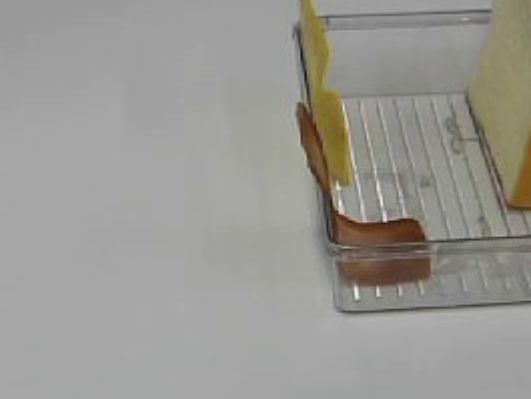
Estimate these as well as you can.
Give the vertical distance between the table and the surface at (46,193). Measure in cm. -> 0.0 cm
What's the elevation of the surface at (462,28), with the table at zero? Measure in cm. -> 3.7 cm
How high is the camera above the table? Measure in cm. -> 35.5 cm
